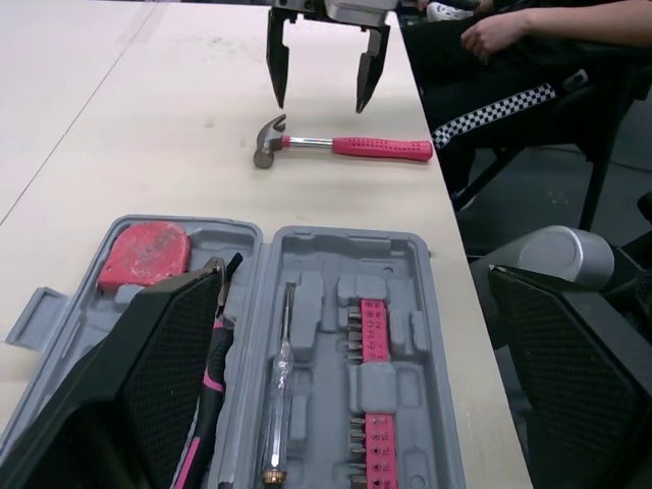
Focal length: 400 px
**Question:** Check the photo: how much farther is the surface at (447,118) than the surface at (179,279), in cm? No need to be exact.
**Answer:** 83 cm

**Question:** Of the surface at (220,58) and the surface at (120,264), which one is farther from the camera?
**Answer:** the surface at (220,58)

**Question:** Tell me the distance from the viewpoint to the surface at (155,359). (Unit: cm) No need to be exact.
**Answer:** 6 cm

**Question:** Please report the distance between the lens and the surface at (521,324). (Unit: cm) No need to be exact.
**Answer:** 9 cm

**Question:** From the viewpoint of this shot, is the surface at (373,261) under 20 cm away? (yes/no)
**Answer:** no

